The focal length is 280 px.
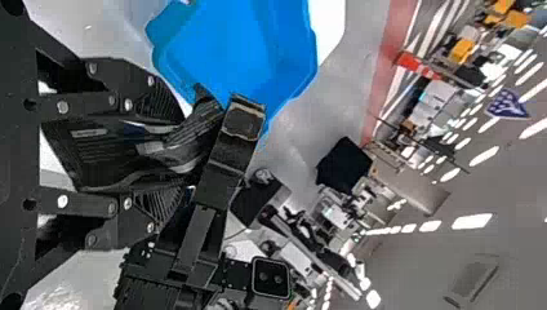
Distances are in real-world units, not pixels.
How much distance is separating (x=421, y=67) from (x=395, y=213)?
502.7 centimetres

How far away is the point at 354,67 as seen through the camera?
135.54 inches

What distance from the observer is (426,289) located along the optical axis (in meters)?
4.172

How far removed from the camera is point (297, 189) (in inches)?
194.73

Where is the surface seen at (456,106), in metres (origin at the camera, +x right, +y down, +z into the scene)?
(5.239, -1.365, 7.966)

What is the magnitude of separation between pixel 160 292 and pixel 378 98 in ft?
18.766

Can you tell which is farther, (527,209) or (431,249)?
(431,249)

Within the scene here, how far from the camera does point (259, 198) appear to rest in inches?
110.62

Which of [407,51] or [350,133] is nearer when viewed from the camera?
[407,51]

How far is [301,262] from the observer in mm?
3590

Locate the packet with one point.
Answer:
[103, 155]

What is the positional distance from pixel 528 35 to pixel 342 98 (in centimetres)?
811.0

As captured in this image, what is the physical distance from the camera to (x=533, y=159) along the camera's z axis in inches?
161.40

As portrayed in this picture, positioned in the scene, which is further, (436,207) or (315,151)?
(436,207)

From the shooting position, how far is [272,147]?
3.080 meters

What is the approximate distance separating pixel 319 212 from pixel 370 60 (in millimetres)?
3739

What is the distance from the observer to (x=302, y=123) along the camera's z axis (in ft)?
10.814

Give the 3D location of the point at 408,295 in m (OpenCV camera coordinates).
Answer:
(2.206, 2.318, 4.543)
